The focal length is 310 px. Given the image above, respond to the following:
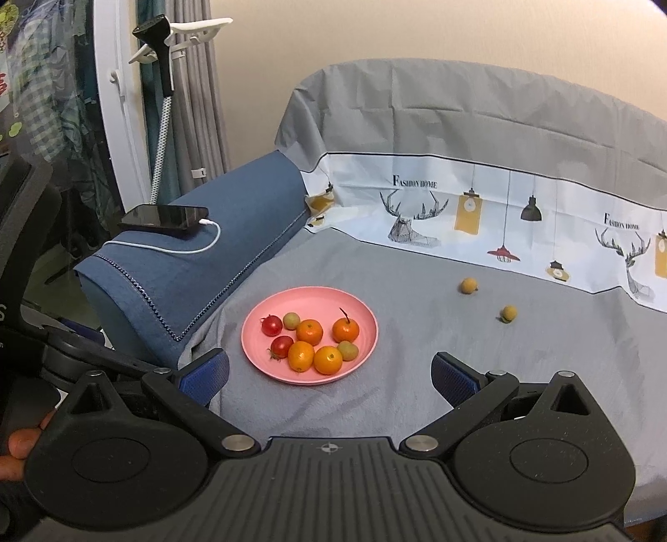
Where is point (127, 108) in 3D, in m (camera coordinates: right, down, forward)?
(-0.756, -0.635, 0.846)

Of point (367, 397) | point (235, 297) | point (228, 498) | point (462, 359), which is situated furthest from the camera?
point (235, 297)

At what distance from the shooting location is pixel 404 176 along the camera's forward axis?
760mm

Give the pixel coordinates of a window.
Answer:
[50, 82]

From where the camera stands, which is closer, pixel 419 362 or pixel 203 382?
pixel 203 382

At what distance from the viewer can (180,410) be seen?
67 millimetres

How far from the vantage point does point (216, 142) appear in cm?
105.8

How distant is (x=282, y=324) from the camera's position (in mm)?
464

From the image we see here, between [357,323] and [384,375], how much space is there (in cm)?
8.7

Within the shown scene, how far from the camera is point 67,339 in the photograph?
0.311ft

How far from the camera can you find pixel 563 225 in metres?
0.61

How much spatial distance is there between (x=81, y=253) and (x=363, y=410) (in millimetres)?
2315

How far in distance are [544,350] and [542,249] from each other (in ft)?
1.10

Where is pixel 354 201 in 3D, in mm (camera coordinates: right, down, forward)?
(64, -210, 828)

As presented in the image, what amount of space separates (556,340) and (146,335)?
622 millimetres

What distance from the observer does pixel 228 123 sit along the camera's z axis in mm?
1080

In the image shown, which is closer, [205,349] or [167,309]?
[167,309]

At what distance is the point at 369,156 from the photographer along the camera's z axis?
76.4cm
